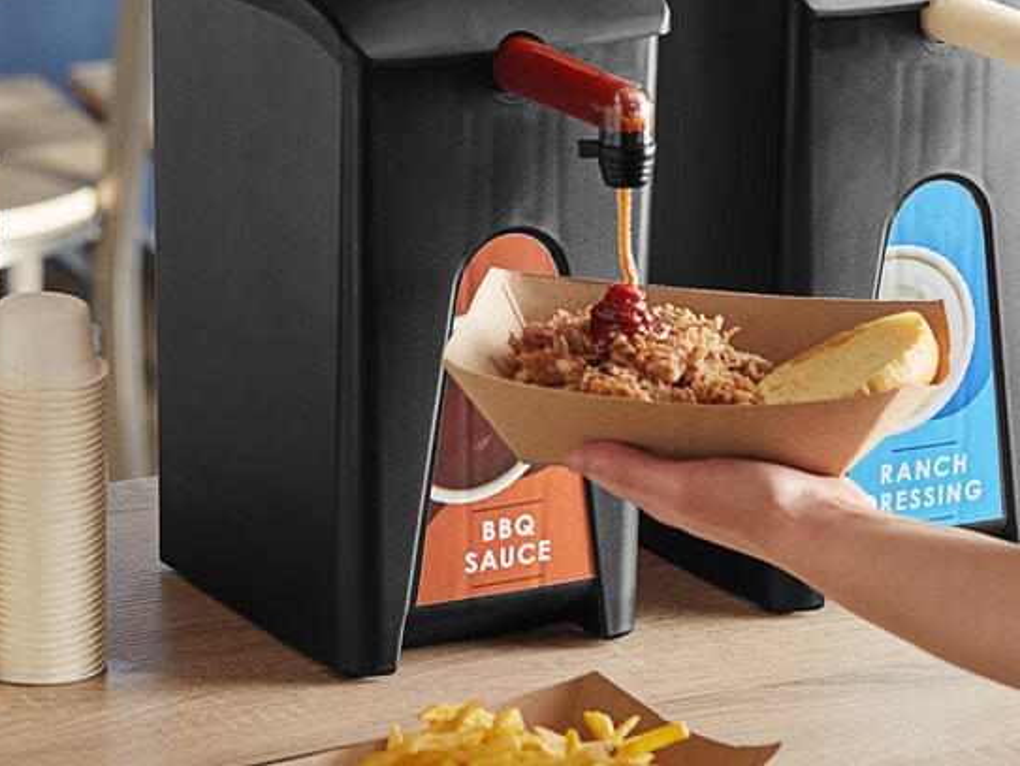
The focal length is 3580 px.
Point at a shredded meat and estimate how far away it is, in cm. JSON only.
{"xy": [642, 358], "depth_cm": 142.4}
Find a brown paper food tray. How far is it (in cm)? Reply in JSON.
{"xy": [678, 424], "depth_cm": 140.1}
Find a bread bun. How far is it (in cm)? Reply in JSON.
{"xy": [859, 362], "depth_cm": 141.0}
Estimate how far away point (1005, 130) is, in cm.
163.0
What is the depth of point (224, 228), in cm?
156.2
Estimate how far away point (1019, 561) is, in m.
1.367
